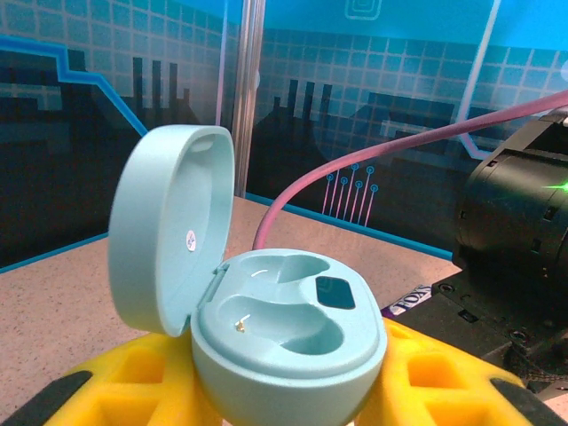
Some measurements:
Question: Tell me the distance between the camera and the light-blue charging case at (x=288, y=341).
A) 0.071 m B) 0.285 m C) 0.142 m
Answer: A

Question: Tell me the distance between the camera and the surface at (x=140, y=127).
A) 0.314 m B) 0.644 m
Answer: B

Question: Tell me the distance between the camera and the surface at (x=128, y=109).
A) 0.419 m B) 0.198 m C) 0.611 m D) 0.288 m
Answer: C

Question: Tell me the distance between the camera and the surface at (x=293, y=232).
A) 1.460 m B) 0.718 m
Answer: B

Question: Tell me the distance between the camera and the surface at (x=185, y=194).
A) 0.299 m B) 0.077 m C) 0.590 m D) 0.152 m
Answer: B

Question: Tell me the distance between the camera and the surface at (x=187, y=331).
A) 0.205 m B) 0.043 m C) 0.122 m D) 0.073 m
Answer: D

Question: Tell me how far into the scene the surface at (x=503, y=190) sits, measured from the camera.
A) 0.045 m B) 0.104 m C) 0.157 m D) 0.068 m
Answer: C

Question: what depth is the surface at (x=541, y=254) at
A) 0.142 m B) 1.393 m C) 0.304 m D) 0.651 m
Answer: A

